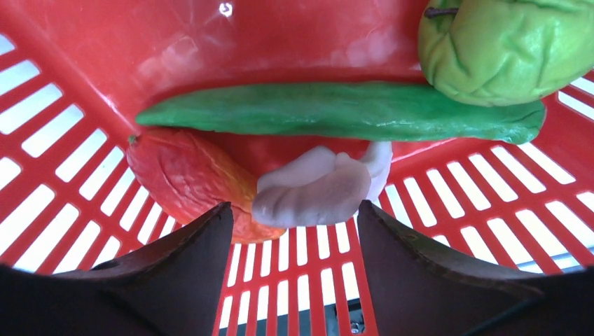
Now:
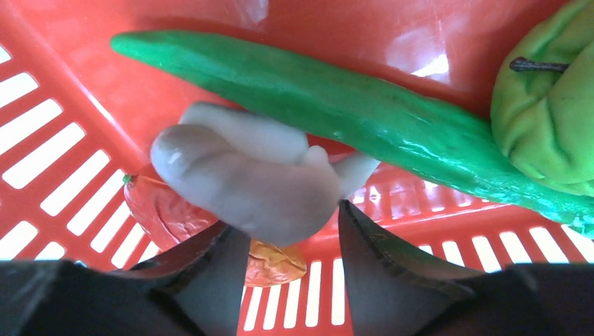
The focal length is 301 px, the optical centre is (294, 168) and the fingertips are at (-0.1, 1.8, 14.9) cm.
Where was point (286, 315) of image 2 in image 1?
[280, 261]
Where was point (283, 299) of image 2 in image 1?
[275, 251]
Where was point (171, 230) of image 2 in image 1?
[172, 181]
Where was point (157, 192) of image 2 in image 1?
[160, 148]
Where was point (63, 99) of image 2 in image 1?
[62, 85]
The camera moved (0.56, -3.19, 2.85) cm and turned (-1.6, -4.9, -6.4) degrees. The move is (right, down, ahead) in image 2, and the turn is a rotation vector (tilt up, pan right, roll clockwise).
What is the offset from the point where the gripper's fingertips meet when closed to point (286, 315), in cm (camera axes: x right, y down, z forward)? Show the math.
In image 1: (280, 261)
Lens distortion: small
With the camera's turn undone = (280, 261) rotated by (1.6, 4.9, 6.4) degrees = (296, 251)
Parallax in y = 251 - 315 = -64 px
Pixels from centre = 251 - 168 = 83 px
Depth = (focal length * move down - pixels from centre * move ahead) / parallax = (301 * (-3.19) - 83 * 2.85) / (-64) = (-960.19 - 236.55) / (-64) = -1196.74 / (-64) = 18.7 cm
Right of the camera = (x - centre x) * depth / focal length = (286 - 294) * 18.7 / 301 = -0.5 cm
Down from the camera = (y - centre y) * depth / focal length = (315 - 168) * 18.7 / 301 = 9.1 cm
From the fingertips = (right, down, depth) - fingertips = (-0.5, 9.1, 18.7) - (-0.1, 1.8, 14.9) = (-0.4, 7.3, 3.8) cm
Between the fingers? no
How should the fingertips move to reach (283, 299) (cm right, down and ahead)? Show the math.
In image 1: (275, 251)
Lens distortion: small
With the camera's turn undone = (275, 251) rotated by (1.6, 4.9, 6.4) degrees = (292, 241)
Parallax in y = 241 - 299 = -58 px
Pixels from centre = 241 - 168 = 73 px
Depth = (focal length * move down - pixels from centre * move ahead) / parallax = (301 * (-3.19) - 73 * 2.85) / (-58) = (-960.19 - 208.05) / (-58) = -1168.24 / (-58) = 20.1 cm
Right of the camera ≈ -0.7 cm
Down from the camera ≈ 9.0 cm
From the fingertips = (right, down, depth) - fingertips = (-0.7, 9.0, 20.1) - (-0.1, 1.8, 14.9) = (-0.6, 7.2, 5.2) cm
Between the fingers? no
